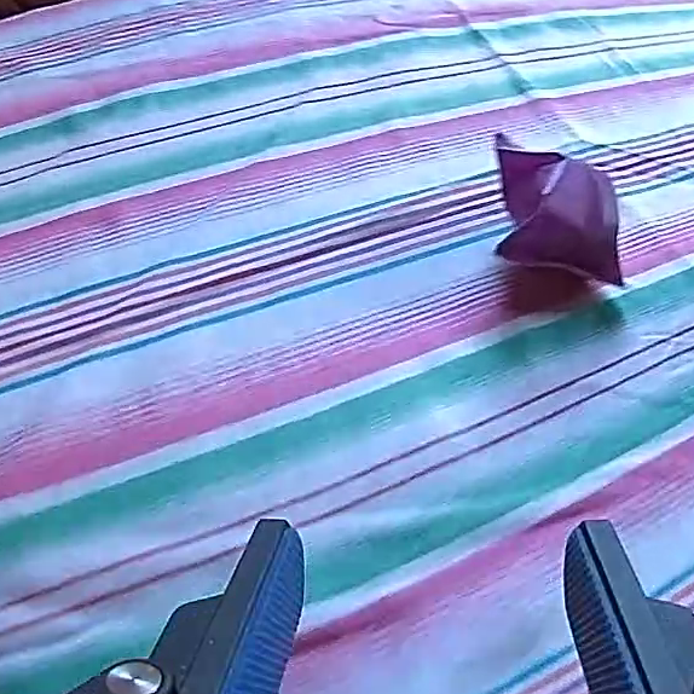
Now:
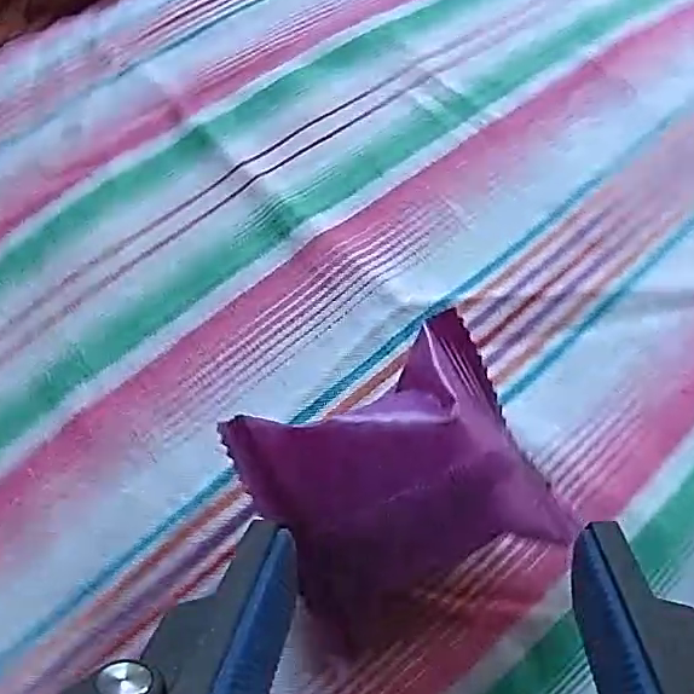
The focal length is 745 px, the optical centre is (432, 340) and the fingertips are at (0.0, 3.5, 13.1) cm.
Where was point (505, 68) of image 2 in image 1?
[659, 60]
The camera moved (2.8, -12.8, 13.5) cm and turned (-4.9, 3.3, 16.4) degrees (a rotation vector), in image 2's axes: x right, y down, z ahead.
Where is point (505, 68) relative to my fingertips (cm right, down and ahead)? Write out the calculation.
In image 1: (659, 60)
Lens distortion: too large to triangulate
Depth by eye: about 25.6 cm
Right of the camera: about 2.7 cm
Down from the camera: about -9.8 cm
Offset = (right, down, depth) - fingertips = (2.7, -9.8, 25.6) - (0.0, 3.5, 13.1) = (2.7, -13.3, 12.5) cm
Would closing now pinch that exact spot? no
